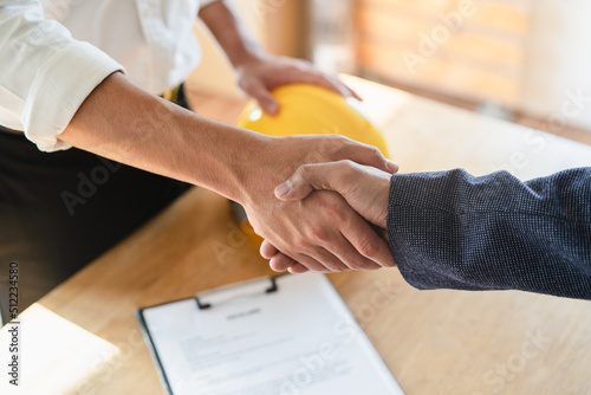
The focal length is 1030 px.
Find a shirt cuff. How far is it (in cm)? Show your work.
Location: (63, 91)
Edges: (31, 140), (93, 46)
Apparent size = sqrt((93 - 31)**2 + (140 - 46)**2) = 113 px
True size ~ 12.8 cm
Distance from the camera = focal length * true size / apparent size = 1030 * 12.8 / 113 = 116.7 cm
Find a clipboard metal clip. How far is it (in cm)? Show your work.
Location: (236, 293)
Edges: (195, 302), (275, 283)
Apparent size = sqrt((275 - 195)**2 + (302 - 283)**2) = 82 px
True size ~ 10.5 cm
Distance from the camera = focal length * true size / apparent size = 1030 * 10.5 / 82 = 131.9 cm
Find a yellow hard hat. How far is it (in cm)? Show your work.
Location: (312, 116)
Edges: (245, 108), (381, 134)
Apparent size = sqrt((381 - 245)**2 + (134 - 108)**2) = 138 px
True size ~ 18.9 cm
Distance from the camera = focal length * true size / apparent size = 1030 * 18.9 / 138 = 141.1 cm
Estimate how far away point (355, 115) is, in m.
1.399
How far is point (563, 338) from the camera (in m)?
1.267
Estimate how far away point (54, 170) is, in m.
1.389
